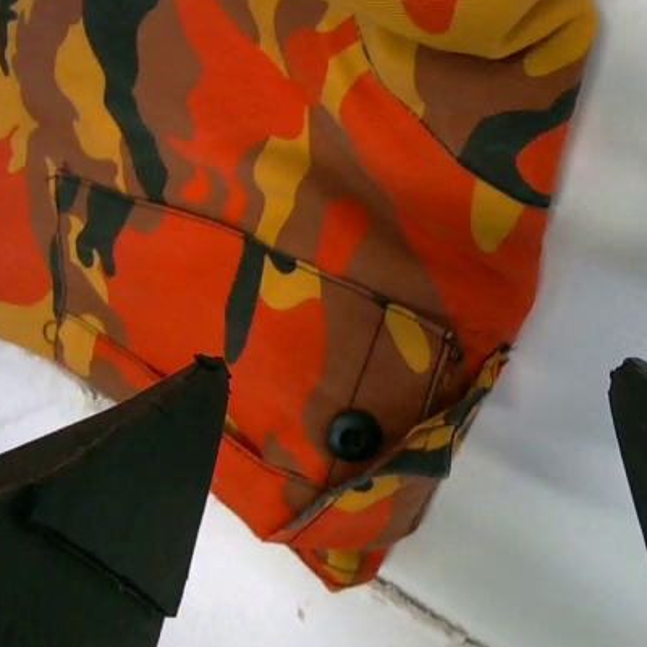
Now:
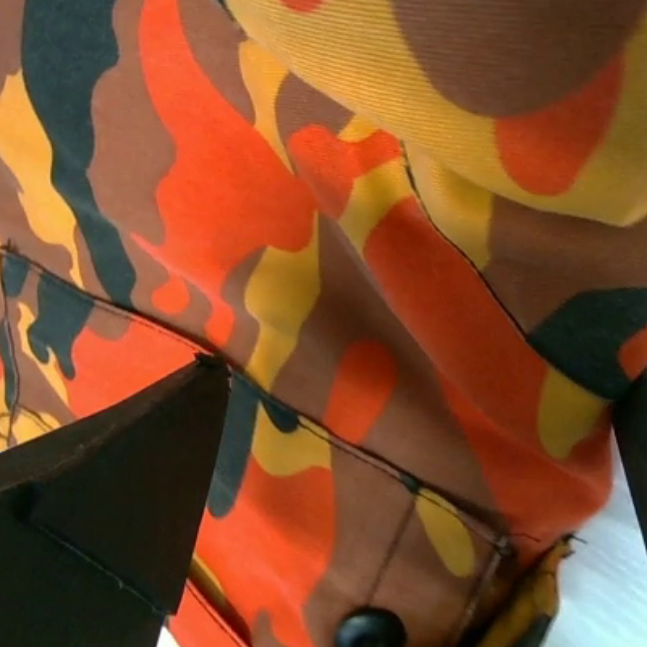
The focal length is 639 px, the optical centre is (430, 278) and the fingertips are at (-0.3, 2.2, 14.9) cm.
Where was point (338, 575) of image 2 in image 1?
[327, 383]
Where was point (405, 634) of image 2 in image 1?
[379, 427]
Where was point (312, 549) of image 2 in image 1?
[307, 365]
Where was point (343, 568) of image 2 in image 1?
[331, 378]
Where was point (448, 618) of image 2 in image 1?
[412, 408]
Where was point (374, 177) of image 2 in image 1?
[342, 57]
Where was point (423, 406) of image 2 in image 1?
[387, 236]
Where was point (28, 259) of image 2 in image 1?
[79, 176]
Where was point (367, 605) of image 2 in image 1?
[350, 407]
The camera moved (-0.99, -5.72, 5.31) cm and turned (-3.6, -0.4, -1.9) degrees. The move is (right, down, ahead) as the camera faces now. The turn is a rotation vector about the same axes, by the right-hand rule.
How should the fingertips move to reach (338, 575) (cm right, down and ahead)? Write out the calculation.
Match in image 1: (327, 383)
Lens distortion: small
With the camera's turn undone = (327, 383) rotated by (3.6, 0.4, 1.9) degrees = (330, 339)
Disparity in y = 339 − 575 = -236 px
Pixels from centre = 339 − 278 = 61 px
Depth = (focal length × move down − pixels from centre × move ahead) ÷ disparity = (639 × (-5.72) − 61 × 5.31) ÷ (-236) = (-3655.08 − 323.91) ÷ (-236) = -3978.99 ÷ (-236) = 16.9 cm
Right of the camera = (x − centre x) × depth ÷ focal length = (338 − 430) × 16.9 ÷ 639 = -2.4 cm
Down from the camera = (y − centre y) × depth ÷ focal length = (575 − 278) × 16.9 ÷ 639 = 7.9 cm
Offset = (right, down, depth) − fingertips = (-2.4, 7.9, 16.9) − (-0.3, 2.2, 14.9) = (-2.1, 5.7, 2.0) cm
Would the fingertips close on that exact spot? no
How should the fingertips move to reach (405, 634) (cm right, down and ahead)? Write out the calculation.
Match in image 1: (379, 427)
Lens distortion: small
With the camera's turn undone = (379, 427) rotated by (3.6, 0.4, 1.9) degrees = (380, 383)
Disparity in y = 383 − 634 = -251 px
Pixels from centre = 383 − 278 = 105 px
Depth = (focal length × move down − pixels from centre × move ahead) ÷ disparity = (639 × (-5.72) − 105 × 5.31) ÷ (-251) = (-3655.08 − 557.55) ÷ (-251) = -4212.63 ÷ (-251) = 16.8 cm
Right of the camera = (x − centre x) × depth ÷ focal length = (405 − 430) × 16.8 ÷ 639 = -0.7 cm
Down from the camera = (y − centre y) × depth ÷ focal length = (634 − 278) × 16.8 ÷ 639 = 9.4 cm
Offset = (right, down, depth) − fingertips = (-0.7, 9.4, 16.8) − (-0.3, 2.2, 14.9) = (-0.4, 7.2, 1.9) cm
Would the fingertips close on that exact spot? no
